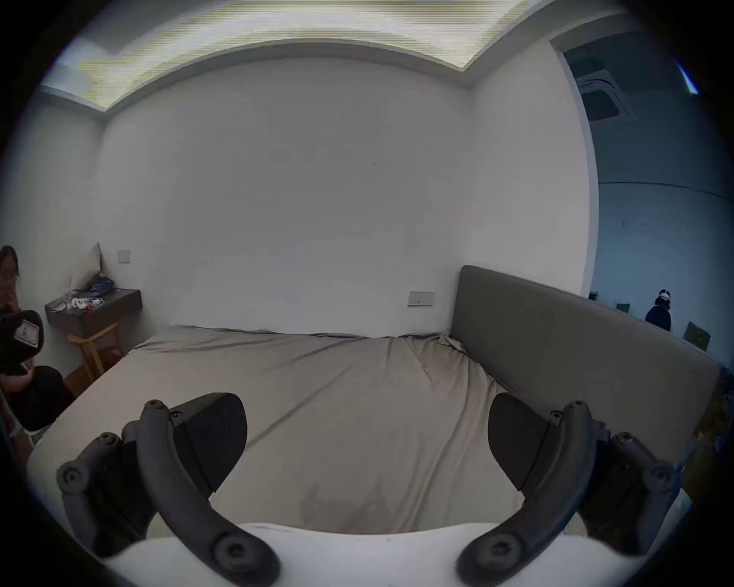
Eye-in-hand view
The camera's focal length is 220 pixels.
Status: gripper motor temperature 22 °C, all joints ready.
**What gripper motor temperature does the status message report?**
22 °C

**Looking at this photo, is the tan sheet located at 337,398 or the point at 360,225 farther from where the picture was taken?**
The point at 360,225.

**For the log: distance between the tan sheet located at 337,398 and the point at 408,476? [metres] Round it.**
0.40 metres.

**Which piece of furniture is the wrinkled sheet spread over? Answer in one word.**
Bed

**Check if the point at 520,292 is closer to camera than the point at 366,118. Answer yes or no.**
Yes.

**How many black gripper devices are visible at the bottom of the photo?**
There are two black gripper devices.

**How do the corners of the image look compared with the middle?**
The corners are black, while the middle of the image is visible.

